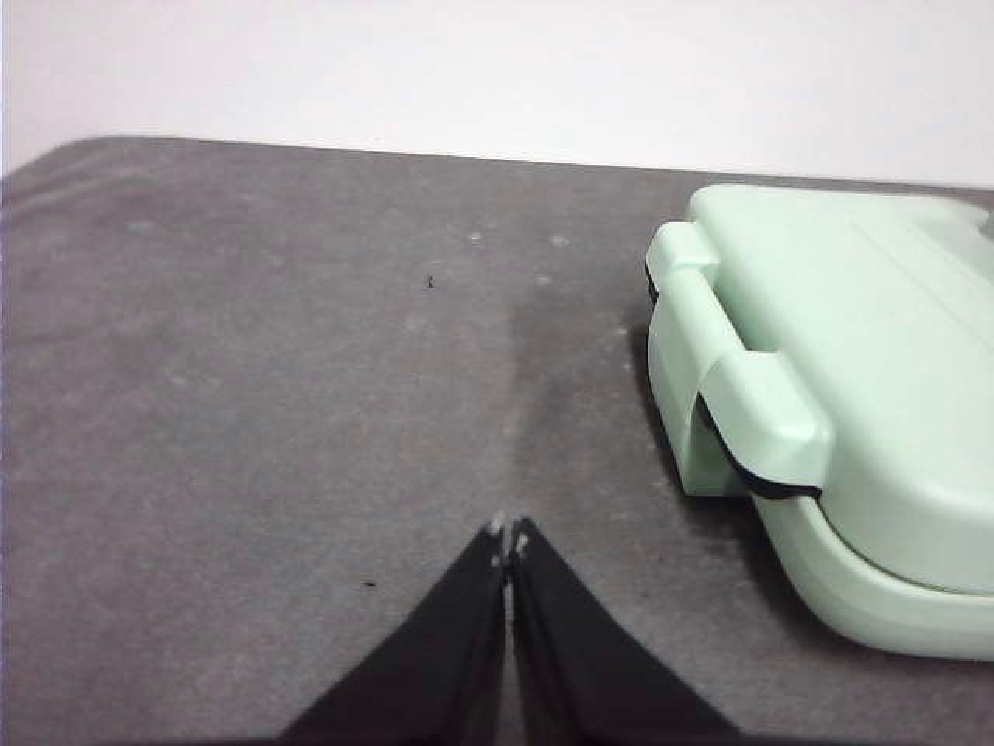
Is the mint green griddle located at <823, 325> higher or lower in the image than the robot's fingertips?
higher
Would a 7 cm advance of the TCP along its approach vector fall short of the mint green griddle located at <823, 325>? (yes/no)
yes
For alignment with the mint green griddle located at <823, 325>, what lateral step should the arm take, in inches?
right 4.5
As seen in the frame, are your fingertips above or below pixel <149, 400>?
below
